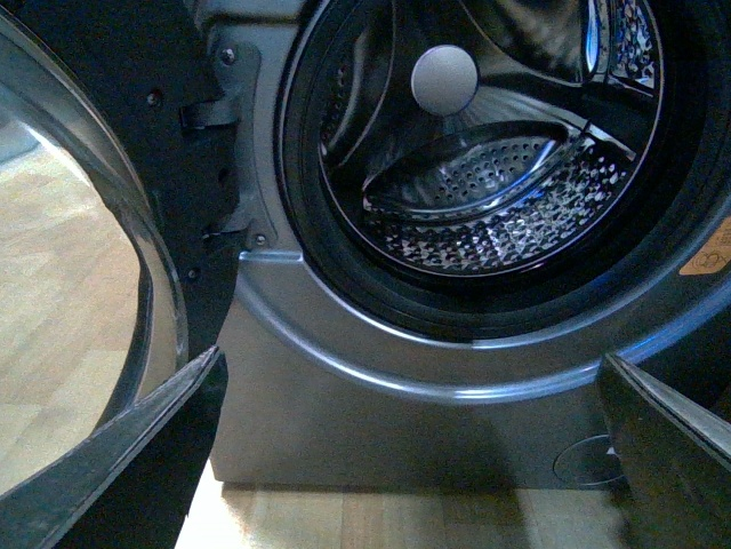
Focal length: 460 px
Find the wooden floor and give the pixel.
(377, 520)
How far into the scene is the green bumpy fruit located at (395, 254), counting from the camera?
No green bumpy fruit visible.
